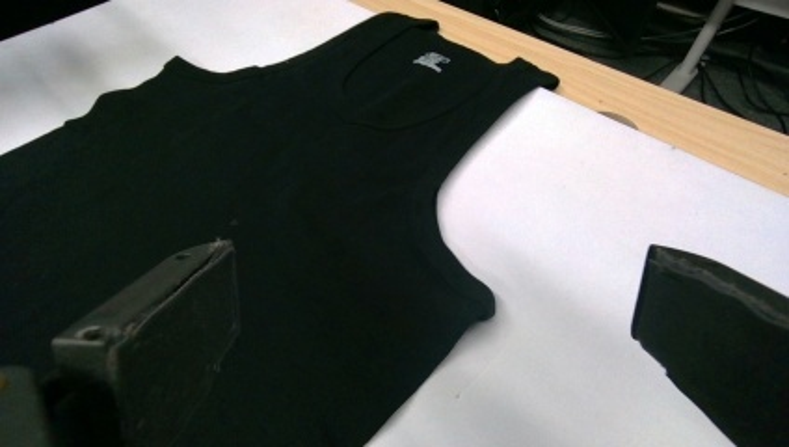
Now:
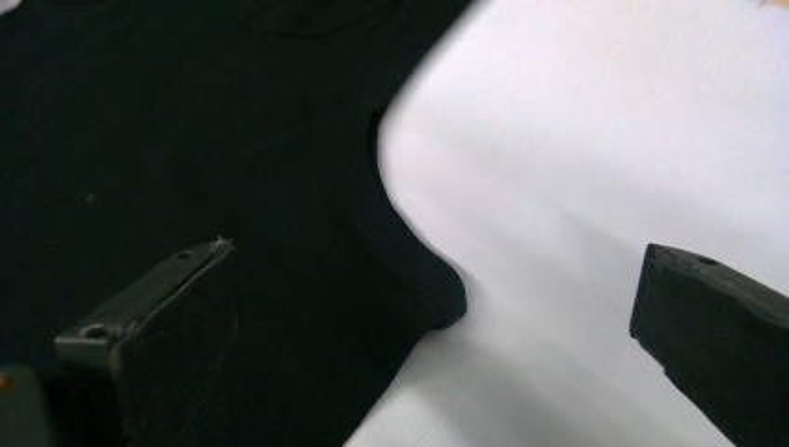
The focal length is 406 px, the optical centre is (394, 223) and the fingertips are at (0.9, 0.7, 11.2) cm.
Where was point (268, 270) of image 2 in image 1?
[366, 281]
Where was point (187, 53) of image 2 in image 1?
[295, 129]
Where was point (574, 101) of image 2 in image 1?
[561, 195]
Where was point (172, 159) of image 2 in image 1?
[292, 202]
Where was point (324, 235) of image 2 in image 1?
[404, 262]
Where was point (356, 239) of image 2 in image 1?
[425, 265]
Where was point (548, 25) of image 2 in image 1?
[544, 144]
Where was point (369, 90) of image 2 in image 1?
[430, 171]
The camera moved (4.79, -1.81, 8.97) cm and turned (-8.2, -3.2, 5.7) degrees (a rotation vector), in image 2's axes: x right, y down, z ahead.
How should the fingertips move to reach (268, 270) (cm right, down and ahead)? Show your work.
In image 1: (366, 281)
Lens distortion: small
Without the rotation = (366, 281) rotated by (8.2, 3.2, -5.7) degrees = (392, 224)
Parallax in x = 392 - 268 = 124 px
Pixels from centre = 392 - 394 = -2 px
Depth = (focal length × move right - pixels from centre × move ahead) / parallax = (406 × 4.79 - (-2) × 8.97) / 124 = (1944.74 - (-17.94)) / 124 = 1962.68 / 124 = 15.8 cm
Right of the camera = (x - centre x) × depth / focal length = (268 - 394) × 15.8 / 406 = -4.9 cm
Down from the camera = (y - centre y) × depth / focal length = (270 - 223) × 15.8 / 406 = 1.8 cm
From the fingertips = (right, down, depth) - fingertips = (-4.9, 1.8, 15.8) - (0.9, 0.7, 11.2) = (-5.8, 1.1, 4.6) cm
Between the fingers? no
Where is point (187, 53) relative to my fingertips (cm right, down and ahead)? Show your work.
In image 1: (295, 129)
Lens distortion: small
Without the rotation = (295, 129) rotated by (8.2, 3.2, -5.7) degrees = (303, 77)
Parallax in x = 303 - 187 = 116 px
Pixels from centre = 303 - 394 = -91 px
Depth = (focal length × move right - pixels from centre × move ahead) / parallax = (406 × 4.79 - (-91) × 8.97) / 116 = (1944.74 - (-816.27)) / 116 = 2761.01 / 116 = 23.8 cm
Right of the camera ≈ -12.3 cm
Down from the camera ≈ -10.1 cm
From the fingertips = (right, down, depth) - fingertips = (-12.3, -10.1, 23.8) - (0.9, 0.7, 11.2) = (-13.2, -10.8, 12.6) cm
Between the fingers? no
